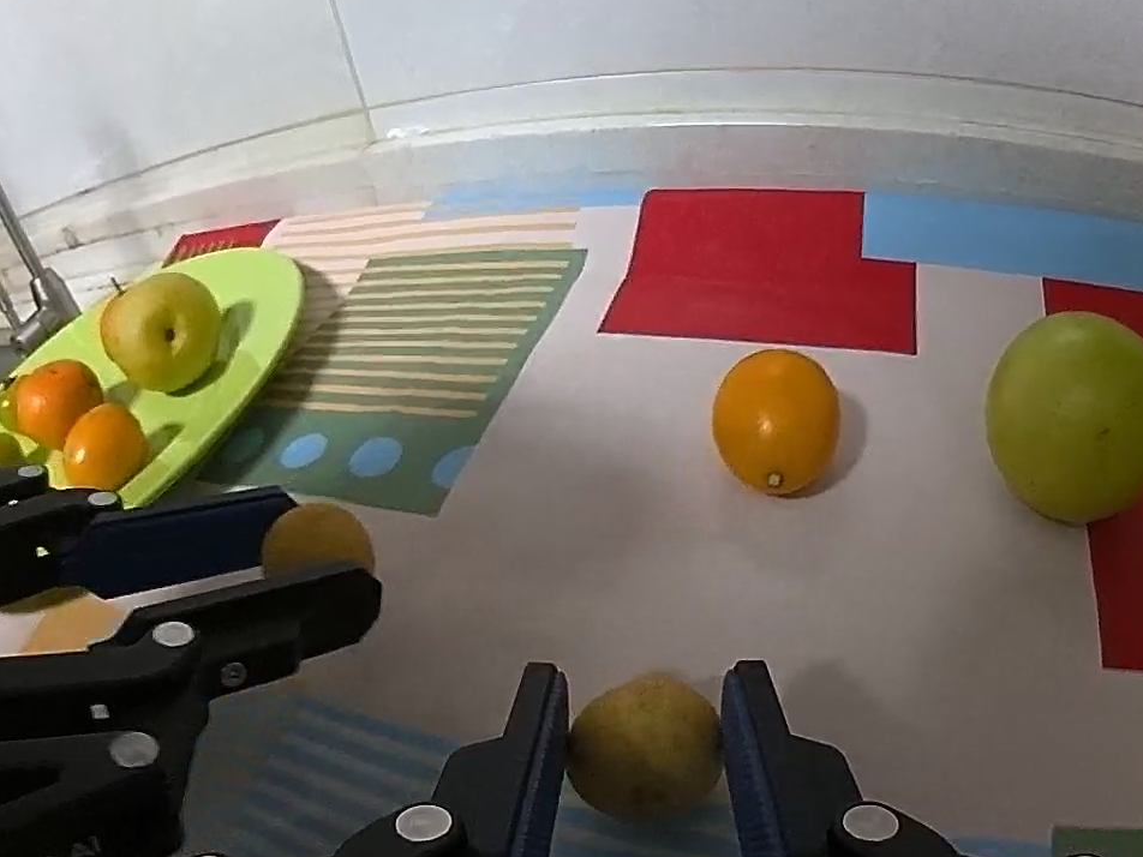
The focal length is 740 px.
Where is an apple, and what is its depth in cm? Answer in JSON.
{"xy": [162, 327], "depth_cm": 23.6}
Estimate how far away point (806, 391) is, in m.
0.172
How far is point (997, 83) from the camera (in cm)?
23.3
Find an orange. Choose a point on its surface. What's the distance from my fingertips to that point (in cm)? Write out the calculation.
Where the fingertips would meet: at (650, 687), depth ≈ 12.9 cm
Orange: at (776, 408), depth ≈ 17.2 cm
Forward = object depth - fingertip depth = 17.2 - 12.9 = 4.3 cm
Right of the fingertips ≈ 3.0 cm
Down from the fingertips ≈ -5.4 cm
Distance = √(forward² + right² + down²) = √(4.3² + 3.0² + (-5.4)²) = 7.5 cm
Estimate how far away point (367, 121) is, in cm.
31.8
